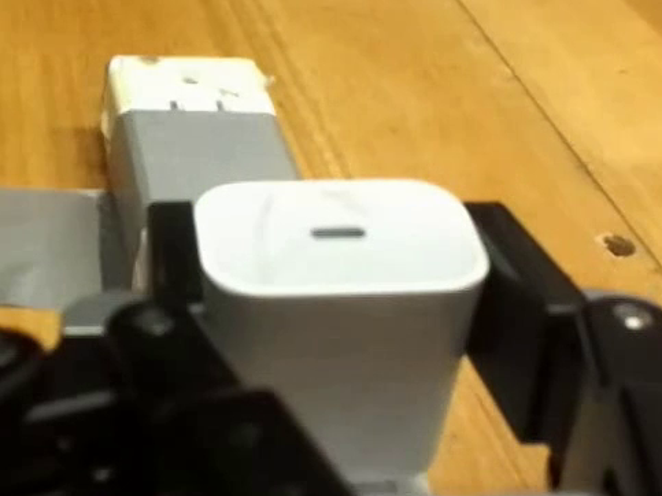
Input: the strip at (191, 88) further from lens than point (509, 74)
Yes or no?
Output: No
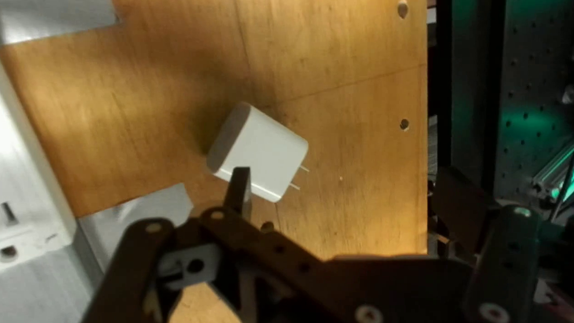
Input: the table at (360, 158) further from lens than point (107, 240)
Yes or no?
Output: Yes
